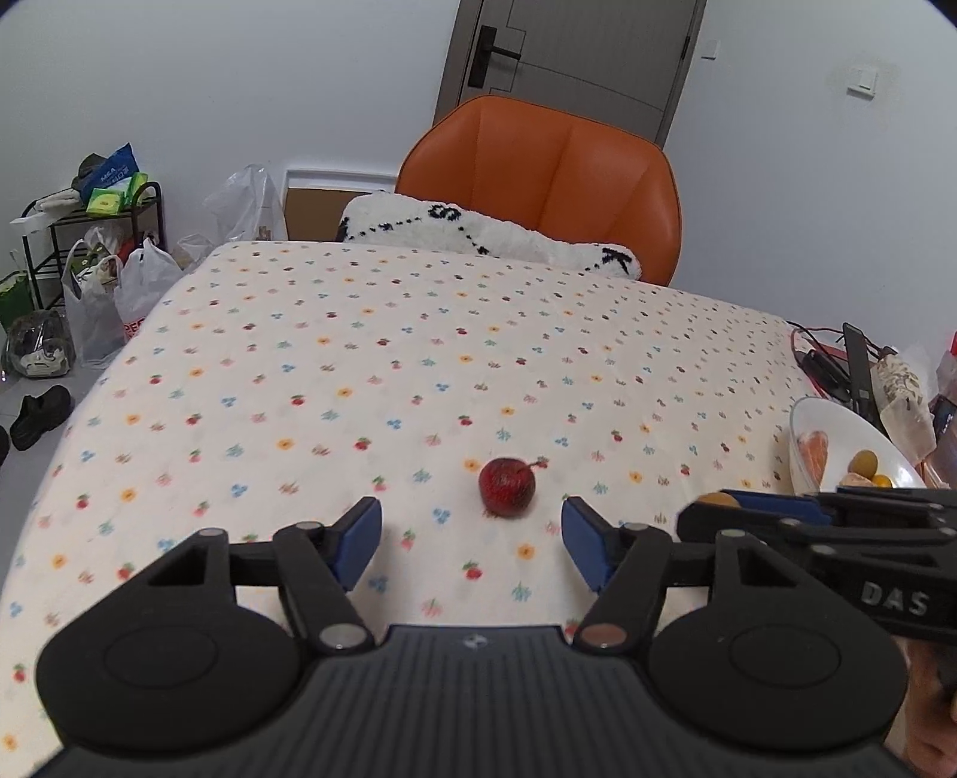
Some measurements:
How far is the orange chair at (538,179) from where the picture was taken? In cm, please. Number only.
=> 70.1
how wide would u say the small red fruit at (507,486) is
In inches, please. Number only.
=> 1.0
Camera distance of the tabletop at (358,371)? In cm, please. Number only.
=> 24.7
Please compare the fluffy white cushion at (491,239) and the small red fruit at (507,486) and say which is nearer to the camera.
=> small red fruit
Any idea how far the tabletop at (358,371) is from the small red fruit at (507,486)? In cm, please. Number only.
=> 11.4
